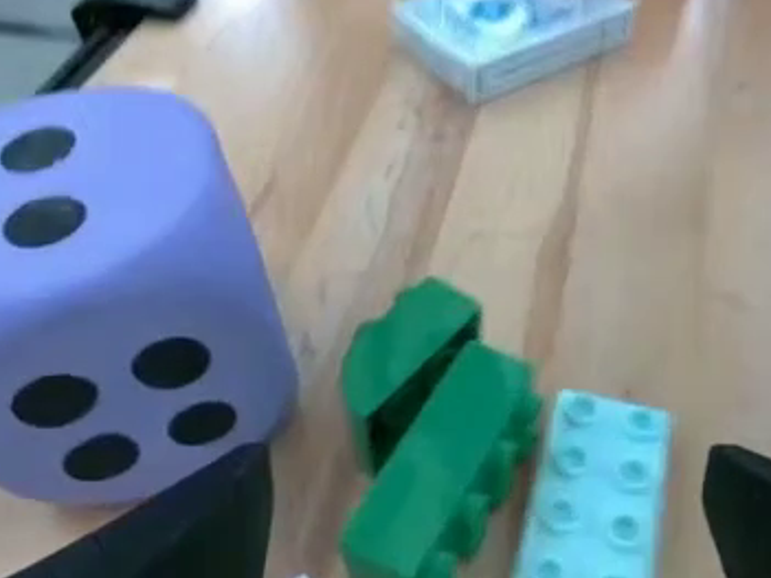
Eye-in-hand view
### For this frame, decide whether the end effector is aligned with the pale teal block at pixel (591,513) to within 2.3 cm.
no

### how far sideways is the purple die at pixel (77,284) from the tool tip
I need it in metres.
left: 0.080 m

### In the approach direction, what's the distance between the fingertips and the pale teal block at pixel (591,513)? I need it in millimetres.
59 mm

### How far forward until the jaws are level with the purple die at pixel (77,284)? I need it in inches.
1.6 in

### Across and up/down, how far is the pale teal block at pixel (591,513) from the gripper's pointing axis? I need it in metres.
right: 0.032 m; down: 0.046 m

